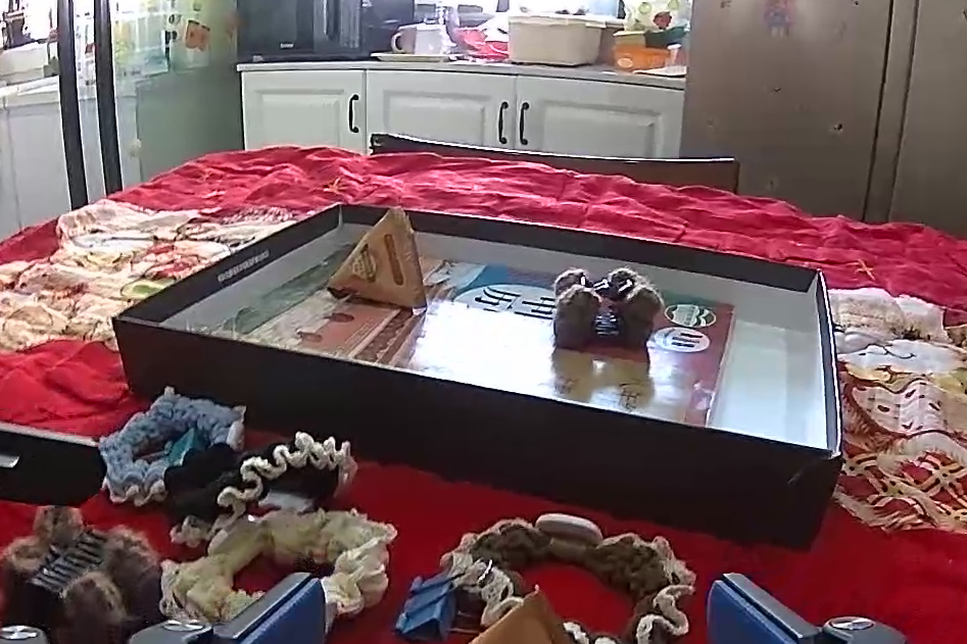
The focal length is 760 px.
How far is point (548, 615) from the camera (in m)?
0.170
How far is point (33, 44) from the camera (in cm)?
273.9
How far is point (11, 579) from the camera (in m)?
0.185
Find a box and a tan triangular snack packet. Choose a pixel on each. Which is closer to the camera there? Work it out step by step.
Box: at (521, 413), depth ≈ 27.0 cm
Tan triangular snack packet: at (384, 265), depth ≈ 41.9 cm
Compare the depths: 27.0 < 41.9
Answer: box
